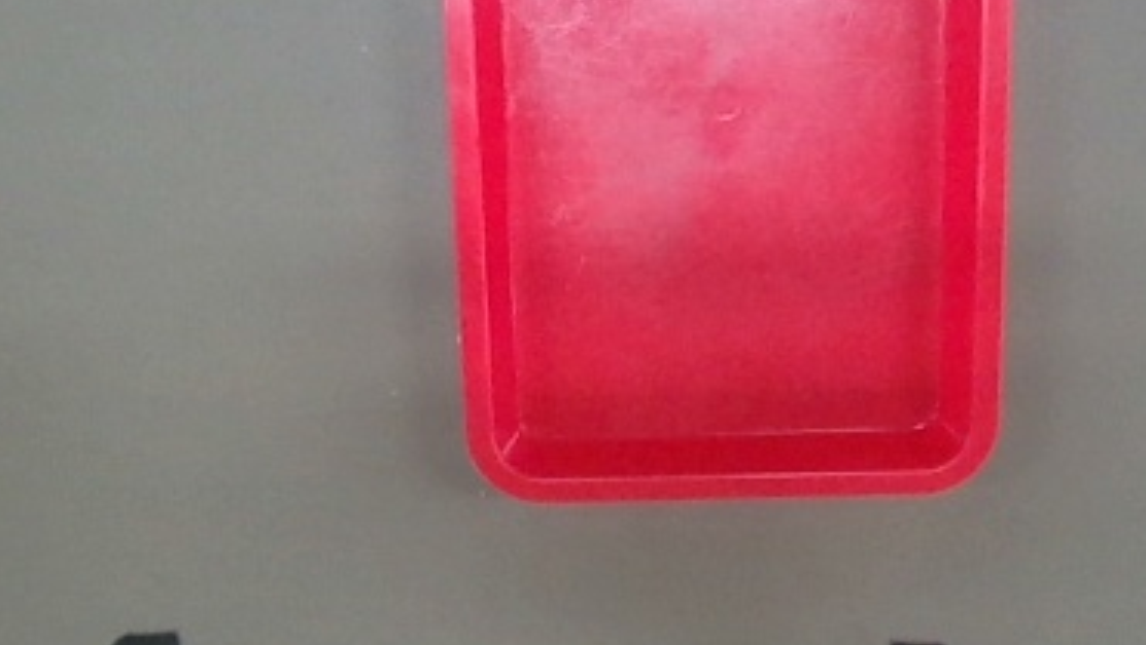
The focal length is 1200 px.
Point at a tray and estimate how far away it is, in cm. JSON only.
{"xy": [727, 152], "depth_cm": 59.4}
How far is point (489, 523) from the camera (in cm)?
63.2
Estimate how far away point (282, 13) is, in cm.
58.7
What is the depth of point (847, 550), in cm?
63.2
